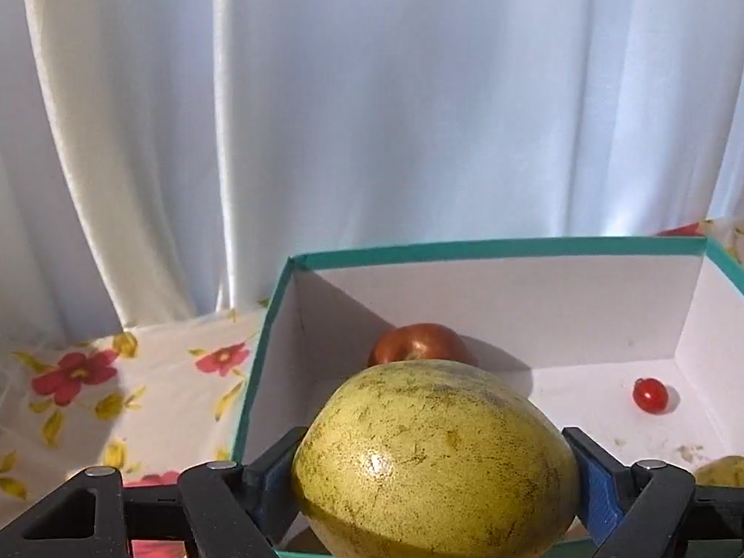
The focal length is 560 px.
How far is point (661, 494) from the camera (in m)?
0.087
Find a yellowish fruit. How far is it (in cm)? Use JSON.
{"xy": [727, 470], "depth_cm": 25.6}
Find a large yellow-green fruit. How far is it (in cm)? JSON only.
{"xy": [433, 474], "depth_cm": 9.9}
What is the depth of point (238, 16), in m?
0.317
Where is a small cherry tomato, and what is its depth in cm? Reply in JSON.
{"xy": [650, 393], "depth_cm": 36.0}
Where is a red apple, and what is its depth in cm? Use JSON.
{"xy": [422, 341], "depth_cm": 34.2}
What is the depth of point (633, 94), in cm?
46.1
